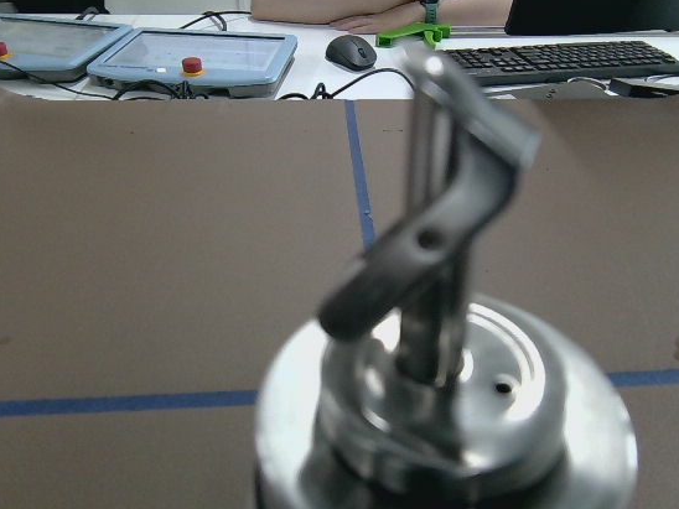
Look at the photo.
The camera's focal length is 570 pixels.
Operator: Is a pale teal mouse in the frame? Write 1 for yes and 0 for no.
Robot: 0
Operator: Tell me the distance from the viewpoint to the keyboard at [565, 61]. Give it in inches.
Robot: Approx. 38.6 inches.
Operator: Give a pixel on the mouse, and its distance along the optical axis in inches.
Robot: [350, 53], 38.9 inches
